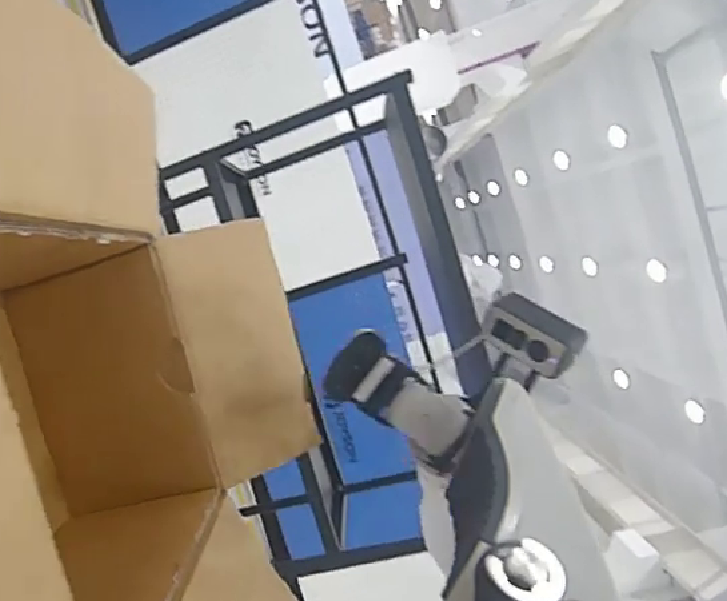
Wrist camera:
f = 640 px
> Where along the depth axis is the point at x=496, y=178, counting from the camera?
286.6 inches
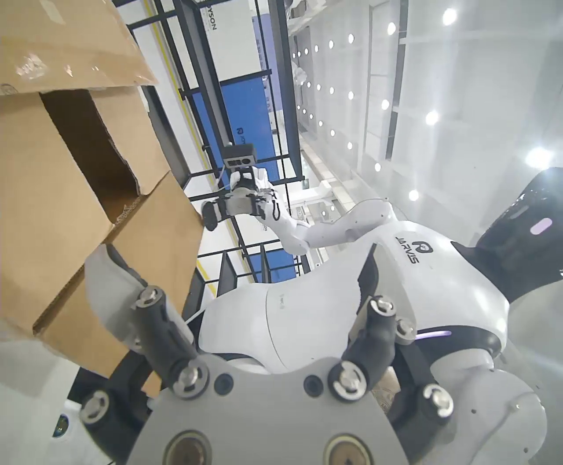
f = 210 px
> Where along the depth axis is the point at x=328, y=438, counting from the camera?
1.7 inches
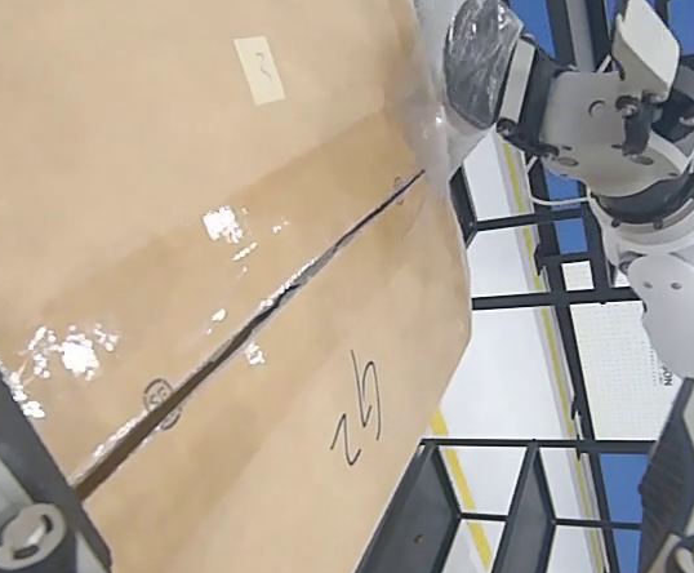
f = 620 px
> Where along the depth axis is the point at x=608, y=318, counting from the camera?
130.7 inches
